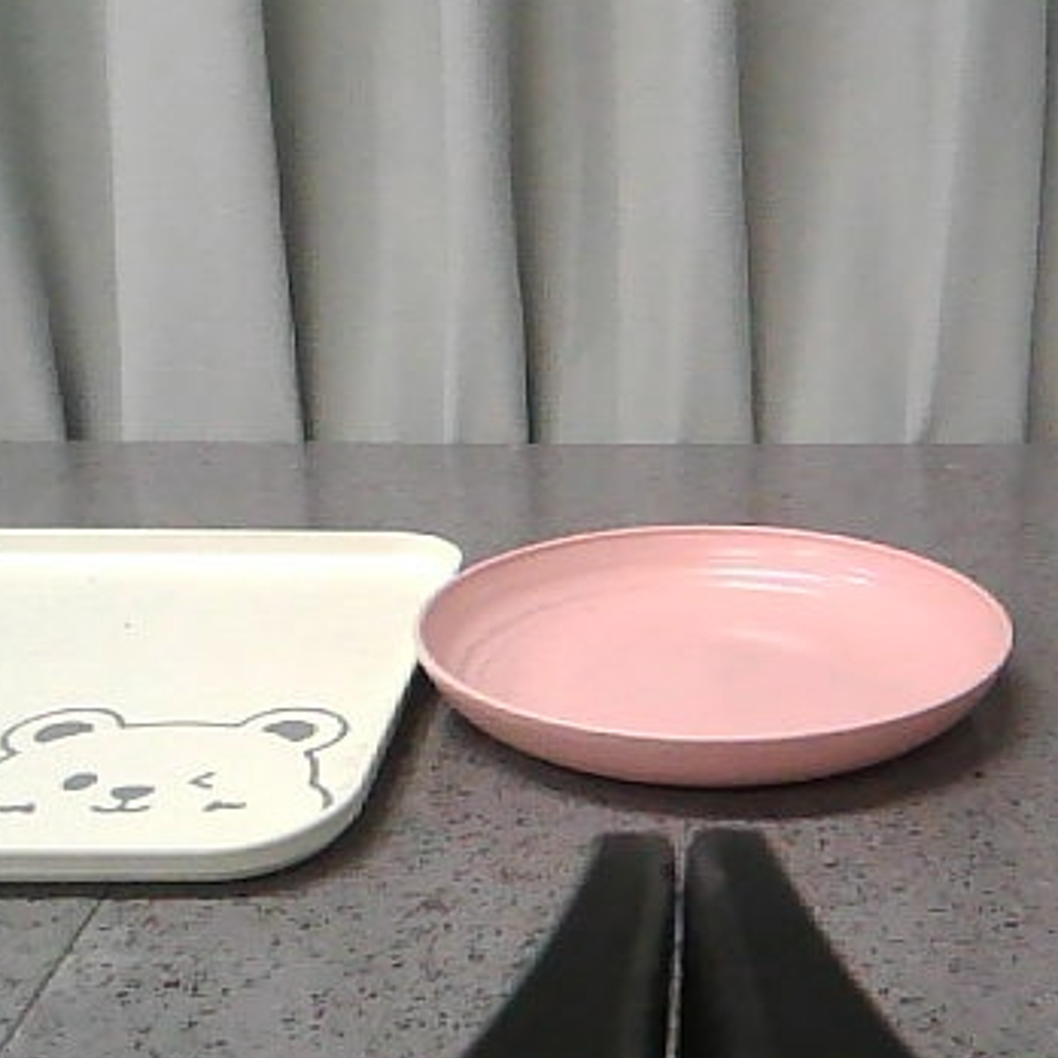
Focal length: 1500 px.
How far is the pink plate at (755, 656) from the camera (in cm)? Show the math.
True span ≈ 18.6 cm
Endpoints: (421, 656), (1004, 656)
Apparent span = 1004 - 421 = 583 px
Depth = focal length × true span / apparent span = 1500 × 18.6 / 583 = 47.9 cm
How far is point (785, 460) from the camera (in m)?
0.82
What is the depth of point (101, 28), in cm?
79.3
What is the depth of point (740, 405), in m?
0.86
